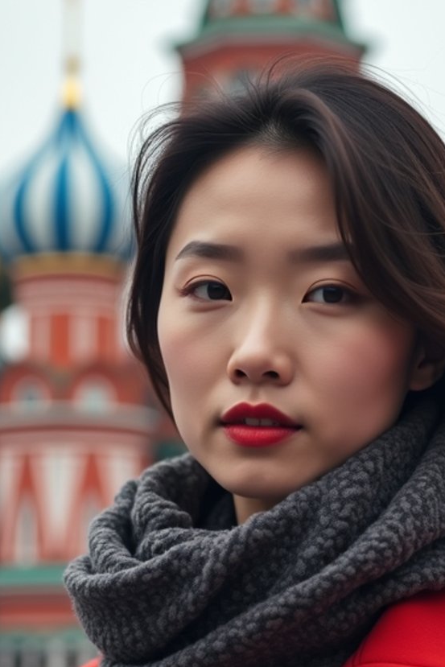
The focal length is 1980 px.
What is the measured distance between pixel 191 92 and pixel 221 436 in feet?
2.76

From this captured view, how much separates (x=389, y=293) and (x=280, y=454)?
20cm

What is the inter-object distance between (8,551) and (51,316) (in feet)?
11.8

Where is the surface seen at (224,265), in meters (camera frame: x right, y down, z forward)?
(0.00, -0.07, 2.08)

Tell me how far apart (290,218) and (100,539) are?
42 cm

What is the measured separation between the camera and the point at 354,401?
6.65ft

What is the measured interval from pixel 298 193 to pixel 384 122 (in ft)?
0.40

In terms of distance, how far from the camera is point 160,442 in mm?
30488

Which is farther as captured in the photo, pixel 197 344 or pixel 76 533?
pixel 76 533

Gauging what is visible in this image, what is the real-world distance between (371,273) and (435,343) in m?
0.14

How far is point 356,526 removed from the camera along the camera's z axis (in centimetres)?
194

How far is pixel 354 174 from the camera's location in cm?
199

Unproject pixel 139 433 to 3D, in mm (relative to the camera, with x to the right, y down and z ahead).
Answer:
(-1225, 1475, 29326)

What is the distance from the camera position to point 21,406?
29374 mm

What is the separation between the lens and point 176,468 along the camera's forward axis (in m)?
2.32

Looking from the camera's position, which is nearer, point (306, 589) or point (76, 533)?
point (306, 589)

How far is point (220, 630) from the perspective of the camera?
75.2 inches

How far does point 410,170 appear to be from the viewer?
2051mm

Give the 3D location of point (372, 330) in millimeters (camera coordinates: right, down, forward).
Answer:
(155, -3, 2035)

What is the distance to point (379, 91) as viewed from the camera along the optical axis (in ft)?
6.95

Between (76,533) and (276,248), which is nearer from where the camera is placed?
(276,248)
